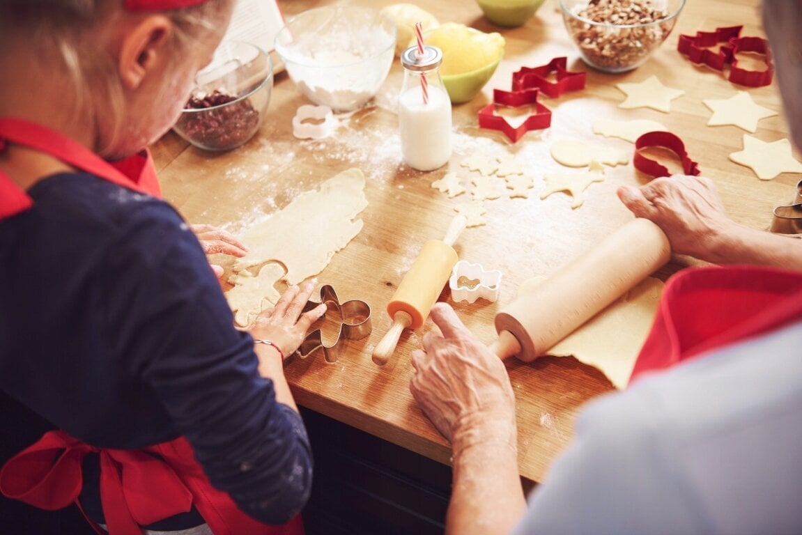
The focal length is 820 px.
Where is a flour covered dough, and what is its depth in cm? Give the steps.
Position in the image: (297, 242)
Endpoints: (229, 305), (364, 176)
Span in pixels = sqrt((364 - 229)**2 + (305 - 176)**2) = 187 px
Physical span ~ 23.3 cm
Depth = focal length * physical span / span in pixels = 820 * 23.3 / 187 = 102.2 cm
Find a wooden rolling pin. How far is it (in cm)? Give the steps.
Position in the image: (580, 290)
Endpoints: (493, 351), (662, 231)
Span in pixels = sqrt((662 - 493)**2 + (351 - 231)**2) = 207 px
Physical span ~ 22.5 cm
Depth = focal length * physical span / span in pixels = 820 * 22.5 / 207 = 89.1 cm
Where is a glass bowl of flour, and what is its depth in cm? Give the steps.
Position in the image: (338, 54)
Endpoints: (276, 51), (394, 54)
Span in pixels = sqrt((394 - 276)**2 + (54 - 51)**2) = 118 px
Physical span ~ 17.8 cm
Depth = focal length * physical span / span in pixels = 820 * 17.8 / 118 = 123.7 cm
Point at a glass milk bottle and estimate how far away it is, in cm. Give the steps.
Position in the image: (424, 111)
Endpoints: (424, 47), (428, 170)
Span in pixels = sqrt((428 - 424)**2 + (170 - 47)**2) = 123 px
Physical span ~ 15.9 cm
Depth = focal length * physical span / span in pixels = 820 * 15.9 / 123 = 106.0 cm
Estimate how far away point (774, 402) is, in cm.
52.9
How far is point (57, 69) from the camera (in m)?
0.627
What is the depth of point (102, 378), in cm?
69.5
